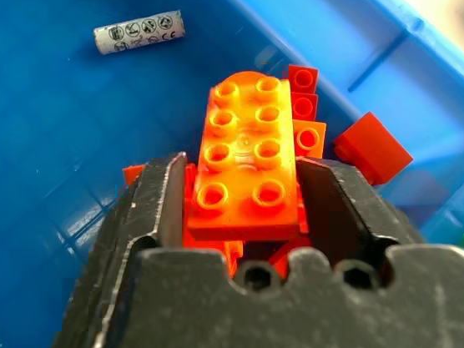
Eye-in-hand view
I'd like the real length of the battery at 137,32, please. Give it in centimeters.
Looks like 4.8 cm.
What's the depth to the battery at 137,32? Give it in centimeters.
Somewhere near 18.2 cm.
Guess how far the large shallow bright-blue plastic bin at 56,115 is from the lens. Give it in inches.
7.1 in.
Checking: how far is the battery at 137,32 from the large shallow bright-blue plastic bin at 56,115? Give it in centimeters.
Estimated: 6.4 cm.
